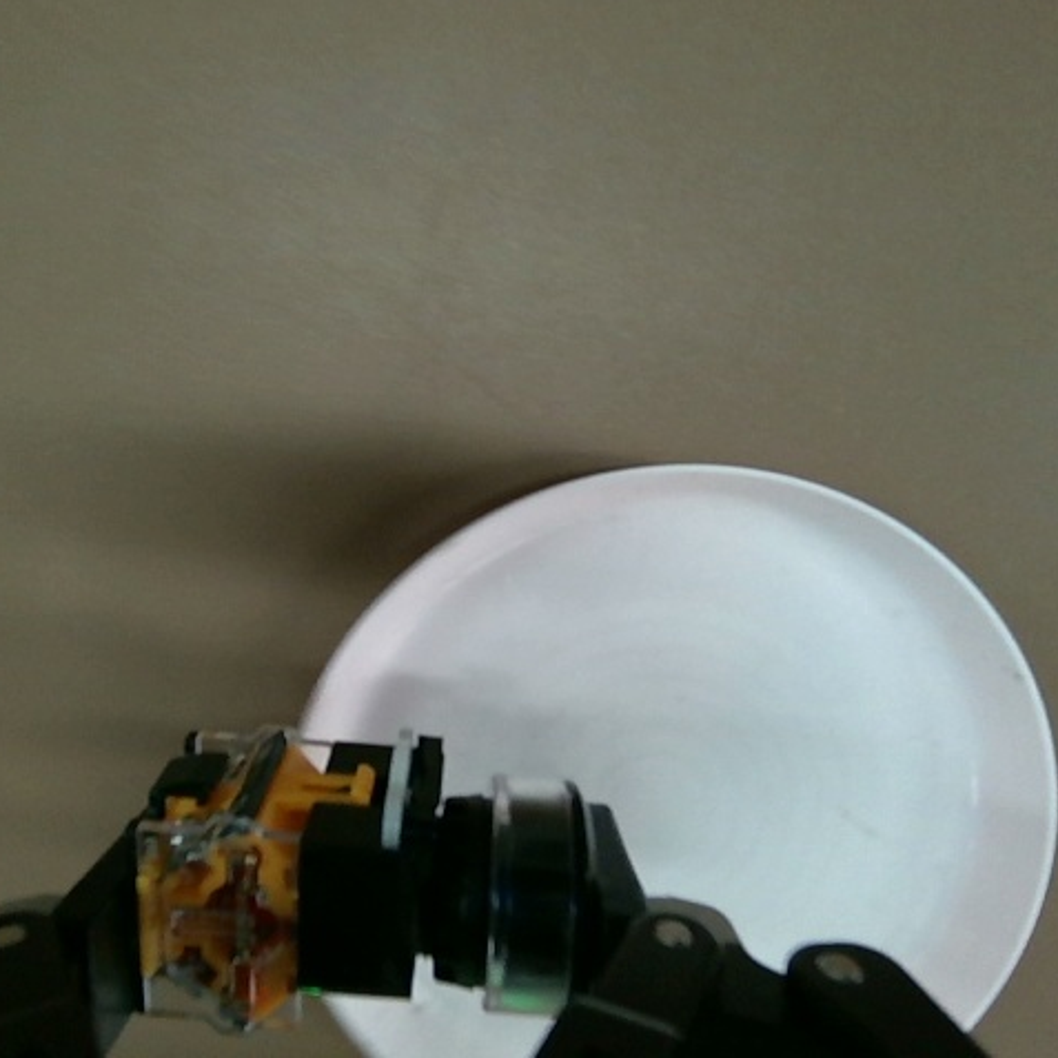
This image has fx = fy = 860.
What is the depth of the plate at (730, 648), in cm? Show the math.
Real span ~ 16.4 cm
Edges: (442, 546), (1052, 852)
Span in the image = sqrt((1052 - 442)**2 + (852 - 546)**2) = 682 px
Depth = focal length * real span / span in the image = 860 * 16.4 / 682 = 20.7 cm
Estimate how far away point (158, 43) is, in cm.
19.4
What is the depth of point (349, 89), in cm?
19.6
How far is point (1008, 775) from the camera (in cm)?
20.7
